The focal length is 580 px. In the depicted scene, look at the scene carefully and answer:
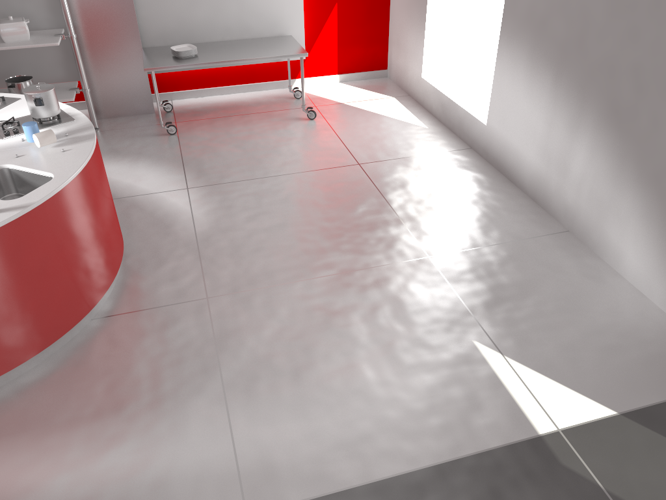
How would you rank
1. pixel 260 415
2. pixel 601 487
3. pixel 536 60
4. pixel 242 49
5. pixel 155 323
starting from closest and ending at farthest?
pixel 601 487, pixel 260 415, pixel 155 323, pixel 536 60, pixel 242 49

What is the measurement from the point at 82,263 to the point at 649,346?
319 cm

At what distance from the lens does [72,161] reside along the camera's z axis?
321cm

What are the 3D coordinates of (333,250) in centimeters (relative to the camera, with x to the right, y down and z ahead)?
(0, 0, 402)

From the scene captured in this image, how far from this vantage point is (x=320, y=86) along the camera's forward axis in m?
6.84

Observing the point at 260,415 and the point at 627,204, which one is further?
the point at 627,204

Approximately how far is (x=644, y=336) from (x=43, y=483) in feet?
10.4

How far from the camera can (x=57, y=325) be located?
3138 millimetres

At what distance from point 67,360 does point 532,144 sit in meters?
3.55

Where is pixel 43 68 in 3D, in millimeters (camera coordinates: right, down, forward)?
(-2873, -1802, 5718)

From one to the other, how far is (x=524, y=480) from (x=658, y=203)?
1848 mm

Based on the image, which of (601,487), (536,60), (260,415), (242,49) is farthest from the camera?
(242,49)

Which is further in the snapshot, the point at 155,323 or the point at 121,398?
the point at 155,323

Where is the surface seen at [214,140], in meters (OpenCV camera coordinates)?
(-1.15, -1.06, 5.59)

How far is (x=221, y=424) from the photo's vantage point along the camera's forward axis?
280 centimetres

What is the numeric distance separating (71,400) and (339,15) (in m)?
5.18

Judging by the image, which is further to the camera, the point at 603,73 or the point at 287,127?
the point at 287,127

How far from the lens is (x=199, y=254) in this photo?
4.00 m

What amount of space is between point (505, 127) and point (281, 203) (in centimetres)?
195

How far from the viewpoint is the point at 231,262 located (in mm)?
3910

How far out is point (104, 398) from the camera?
9.65ft

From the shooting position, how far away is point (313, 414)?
2.84 m

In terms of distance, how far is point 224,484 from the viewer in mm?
2533
